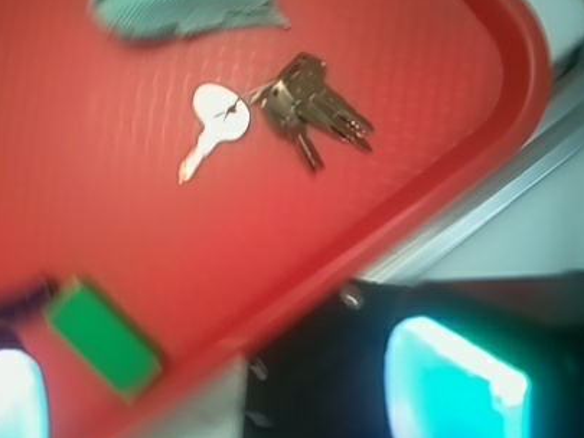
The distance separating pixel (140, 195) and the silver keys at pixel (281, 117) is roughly 90 mm.
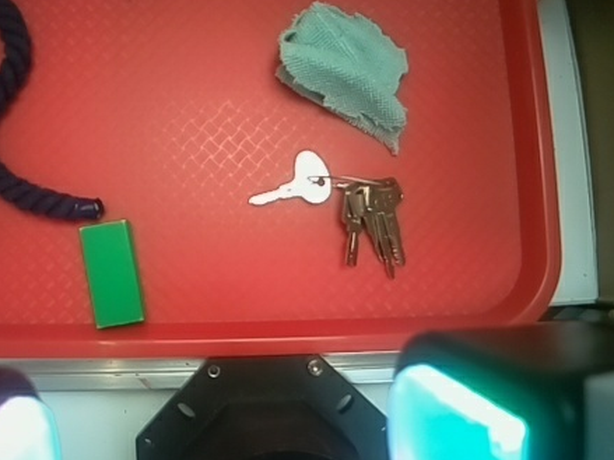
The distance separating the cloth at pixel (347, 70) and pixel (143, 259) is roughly 173 mm.
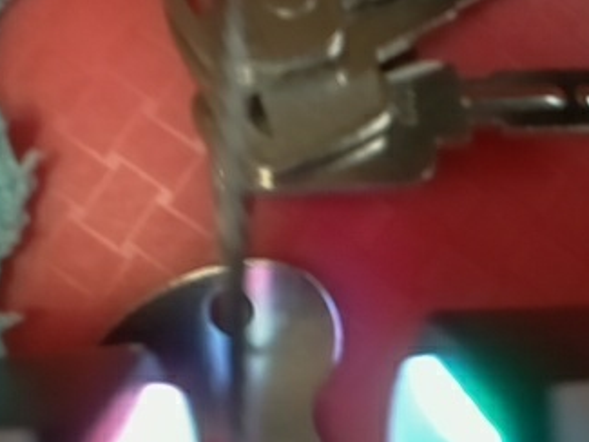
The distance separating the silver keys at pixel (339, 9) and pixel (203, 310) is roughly 41 mm.
